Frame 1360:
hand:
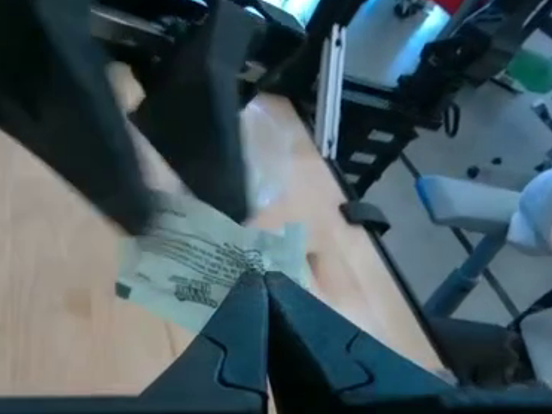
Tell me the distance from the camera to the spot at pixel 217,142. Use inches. 6.0 in
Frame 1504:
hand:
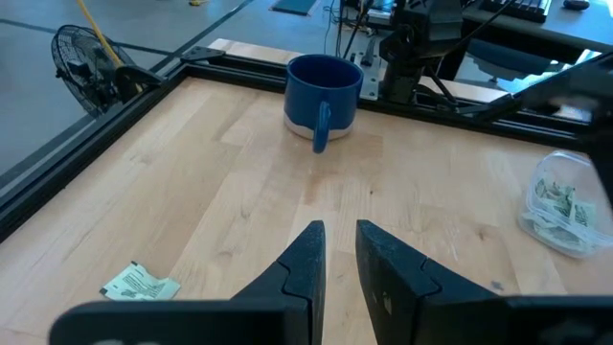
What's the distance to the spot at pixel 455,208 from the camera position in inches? 14.7 in
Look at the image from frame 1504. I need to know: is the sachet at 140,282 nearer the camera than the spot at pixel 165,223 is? Yes
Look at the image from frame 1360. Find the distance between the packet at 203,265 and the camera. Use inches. 4.8 in
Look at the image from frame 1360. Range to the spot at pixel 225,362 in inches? 2.6 in
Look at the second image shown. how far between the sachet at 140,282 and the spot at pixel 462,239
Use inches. 12.7 in
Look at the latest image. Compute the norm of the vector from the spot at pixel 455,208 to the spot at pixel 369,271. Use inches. 12.9 in
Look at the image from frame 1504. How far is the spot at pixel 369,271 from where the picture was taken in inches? 3.5 in
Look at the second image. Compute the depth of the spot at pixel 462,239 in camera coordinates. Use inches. 13.4 in
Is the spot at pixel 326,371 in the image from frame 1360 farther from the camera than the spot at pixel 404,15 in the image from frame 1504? No
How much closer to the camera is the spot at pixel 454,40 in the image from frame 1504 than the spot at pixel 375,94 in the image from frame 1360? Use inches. 11.7 in
